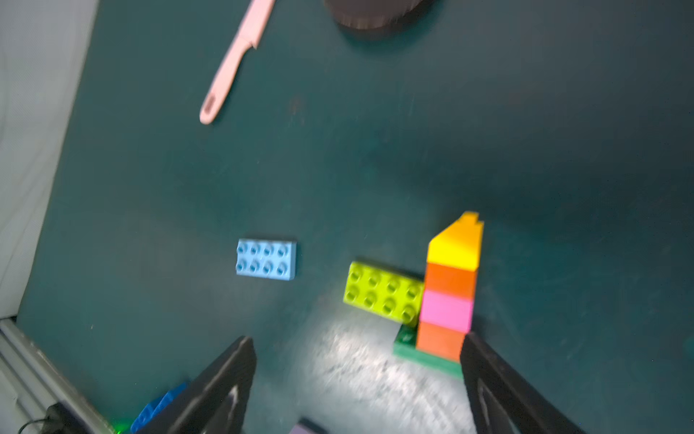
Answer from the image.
Q1. Is the target, the blue brick @ (266, 258), left or right of where the fingers are? Use a full sentence.
A1. In this image, the blue brick @ (266, 258) sits on the gripper's left.

Q2. What forward advance puts the fingertips level with the blue brick @ (266, 258)? Use a full sentence.
A2. For the fingertips to be even with the blue brick @ (266, 258), the arm must advance 13.7 centimeters.

